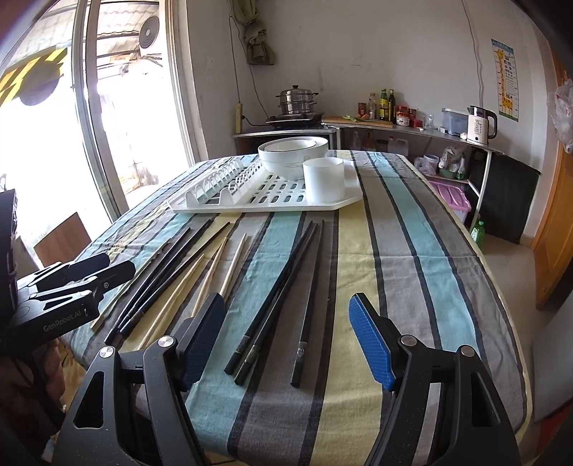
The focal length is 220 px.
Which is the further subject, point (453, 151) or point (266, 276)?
point (453, 151)

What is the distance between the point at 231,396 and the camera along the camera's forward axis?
13.6 cm

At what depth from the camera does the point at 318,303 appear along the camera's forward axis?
8.20 inches

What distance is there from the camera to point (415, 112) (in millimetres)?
1212

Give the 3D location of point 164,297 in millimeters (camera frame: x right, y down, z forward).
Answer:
(-143, 68, 229)

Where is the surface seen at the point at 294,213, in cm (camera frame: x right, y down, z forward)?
(1.6, -4.4, 35.5)

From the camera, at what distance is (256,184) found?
471mm

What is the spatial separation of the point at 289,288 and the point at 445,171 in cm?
163.0

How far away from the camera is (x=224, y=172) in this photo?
1.938ft

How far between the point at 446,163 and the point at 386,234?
4.805 feet

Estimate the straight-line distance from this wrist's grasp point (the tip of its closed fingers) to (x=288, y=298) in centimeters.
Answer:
9.0

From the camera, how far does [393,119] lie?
4.281 feet

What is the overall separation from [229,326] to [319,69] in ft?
6.08

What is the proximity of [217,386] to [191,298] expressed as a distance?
0.11 m

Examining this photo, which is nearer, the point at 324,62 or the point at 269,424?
the point at 269,424

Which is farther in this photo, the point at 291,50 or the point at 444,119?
the point at 291,50

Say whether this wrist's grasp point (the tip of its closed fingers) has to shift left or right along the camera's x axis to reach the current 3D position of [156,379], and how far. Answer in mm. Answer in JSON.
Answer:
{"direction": "left", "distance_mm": 42}

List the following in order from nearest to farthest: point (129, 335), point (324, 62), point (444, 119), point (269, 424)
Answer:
point (269, 424)
point (129, 335)
point (444, 119)
point (324, 62)

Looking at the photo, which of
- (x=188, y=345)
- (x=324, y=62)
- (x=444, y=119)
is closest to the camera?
(x=188, y=345)

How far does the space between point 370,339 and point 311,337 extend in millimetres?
105

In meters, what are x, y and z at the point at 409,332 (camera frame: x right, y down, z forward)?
(0.112, 0.083, 0.164)

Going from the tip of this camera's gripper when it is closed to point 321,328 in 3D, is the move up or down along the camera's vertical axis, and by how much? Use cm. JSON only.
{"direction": "down", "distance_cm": 4.2}

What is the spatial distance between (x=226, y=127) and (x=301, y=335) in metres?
1.53

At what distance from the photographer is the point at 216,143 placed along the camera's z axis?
52.30 inches

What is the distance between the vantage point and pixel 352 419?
0.11 m

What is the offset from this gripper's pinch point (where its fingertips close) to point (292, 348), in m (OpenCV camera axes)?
(0.005, 0.055, 0.042)

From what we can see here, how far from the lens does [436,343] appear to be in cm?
14.6
